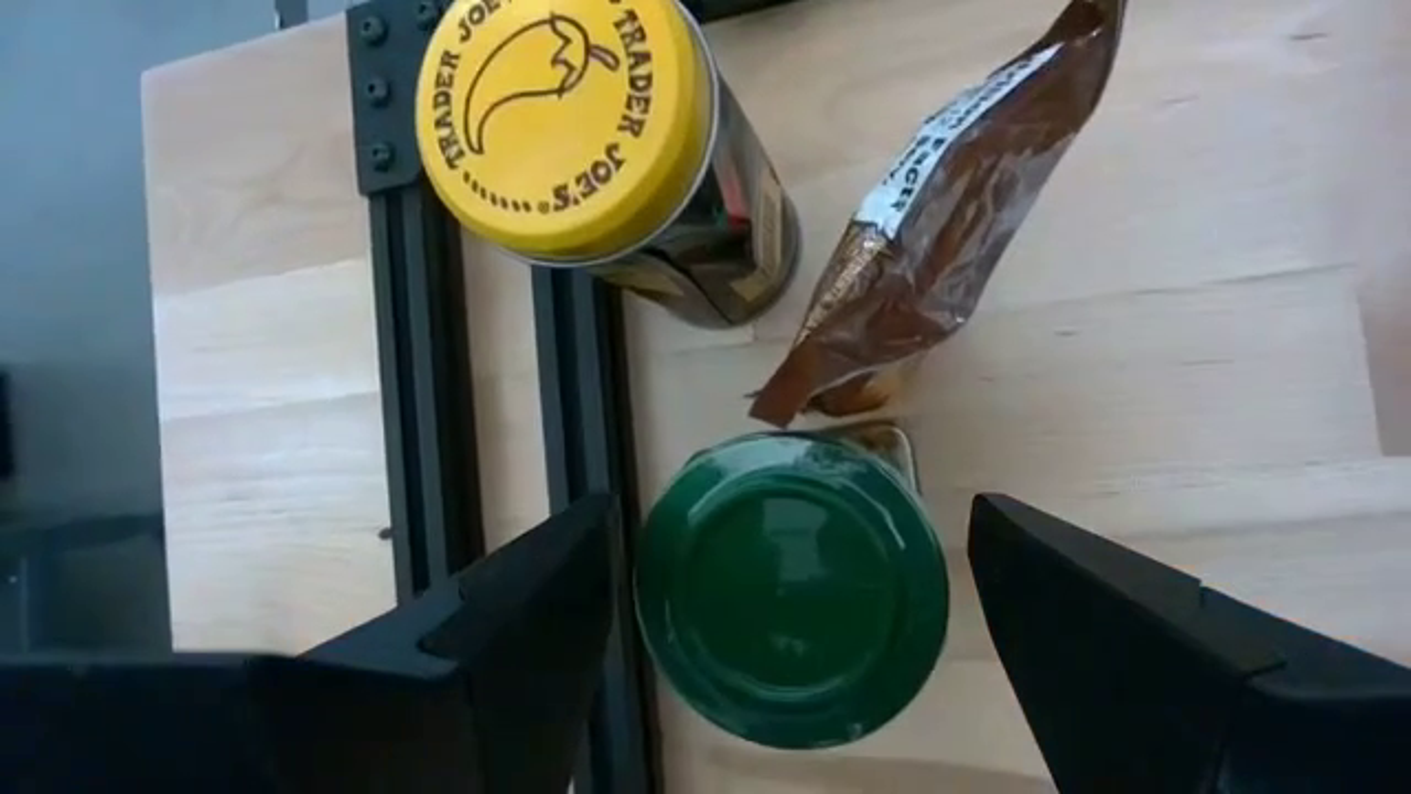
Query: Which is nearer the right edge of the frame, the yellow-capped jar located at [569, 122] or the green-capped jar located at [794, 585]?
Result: the green-capped jar
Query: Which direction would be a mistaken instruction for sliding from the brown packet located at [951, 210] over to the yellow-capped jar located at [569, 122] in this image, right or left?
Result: right
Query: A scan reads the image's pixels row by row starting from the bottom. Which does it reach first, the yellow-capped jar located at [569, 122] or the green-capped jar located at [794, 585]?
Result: the green-capped jar
